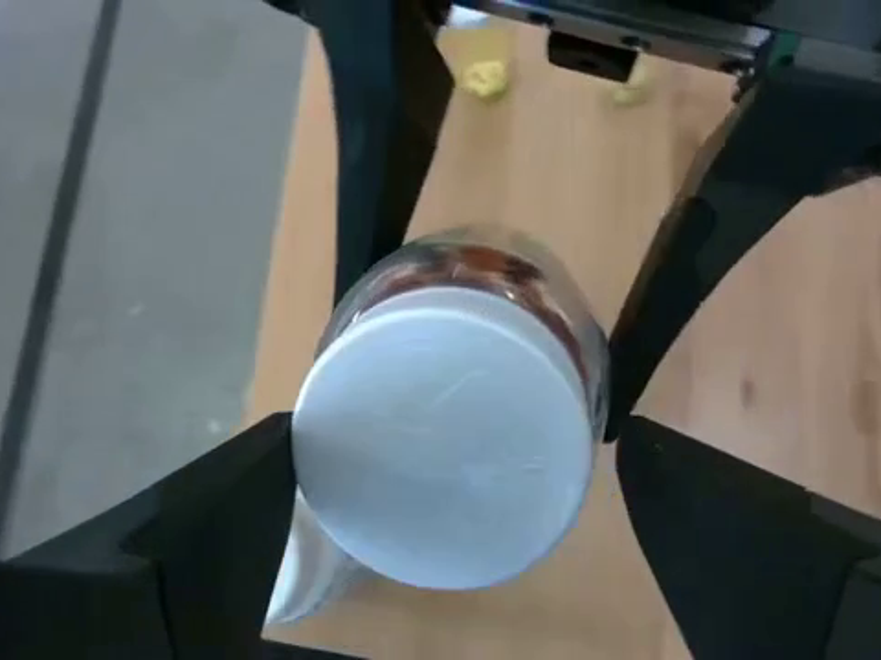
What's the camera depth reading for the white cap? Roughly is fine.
0.09 metres
